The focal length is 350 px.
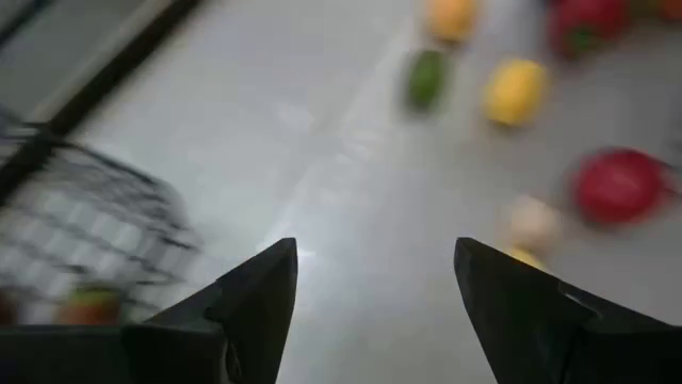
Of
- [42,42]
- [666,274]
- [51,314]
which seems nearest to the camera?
[51,314]

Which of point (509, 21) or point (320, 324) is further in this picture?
point (509, 21)

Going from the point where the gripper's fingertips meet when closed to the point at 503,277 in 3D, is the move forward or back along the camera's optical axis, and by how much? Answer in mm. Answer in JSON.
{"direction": "back", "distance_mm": 32}

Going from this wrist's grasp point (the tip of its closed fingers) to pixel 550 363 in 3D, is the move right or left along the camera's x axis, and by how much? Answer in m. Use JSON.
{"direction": "right", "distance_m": 0.028}

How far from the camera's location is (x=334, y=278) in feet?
1.01

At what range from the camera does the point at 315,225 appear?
323mm

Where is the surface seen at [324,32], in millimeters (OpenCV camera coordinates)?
(-23, -186, 394)

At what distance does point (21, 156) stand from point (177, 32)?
19.6 centimetres

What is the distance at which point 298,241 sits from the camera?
31.7 cm

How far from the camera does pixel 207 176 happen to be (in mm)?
332

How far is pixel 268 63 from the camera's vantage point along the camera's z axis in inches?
14.85

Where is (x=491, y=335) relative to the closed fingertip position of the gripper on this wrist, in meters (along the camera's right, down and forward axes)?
(0.026, 0.015, -0.025)

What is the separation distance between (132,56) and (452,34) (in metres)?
0.34

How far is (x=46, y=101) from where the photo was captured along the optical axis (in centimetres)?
33.7

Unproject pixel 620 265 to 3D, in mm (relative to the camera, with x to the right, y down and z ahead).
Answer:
(264, 67, 326)

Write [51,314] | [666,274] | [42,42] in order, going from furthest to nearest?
[42,42], [666,274], [51,314]

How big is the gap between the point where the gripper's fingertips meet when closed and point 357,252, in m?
0.21

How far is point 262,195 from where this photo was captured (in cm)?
32.9

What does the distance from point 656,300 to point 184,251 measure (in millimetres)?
436

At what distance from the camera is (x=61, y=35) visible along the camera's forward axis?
1.191 ft

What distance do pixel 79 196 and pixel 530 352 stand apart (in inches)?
14.93

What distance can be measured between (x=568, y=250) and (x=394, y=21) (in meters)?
0.31

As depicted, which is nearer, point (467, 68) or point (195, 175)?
point (195, 175)

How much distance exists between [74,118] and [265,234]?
224 mm

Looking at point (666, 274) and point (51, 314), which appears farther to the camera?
point (666, 274)

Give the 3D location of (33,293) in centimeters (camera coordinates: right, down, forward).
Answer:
(-26.3, 8.3, 28.9)

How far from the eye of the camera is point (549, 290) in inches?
2.74
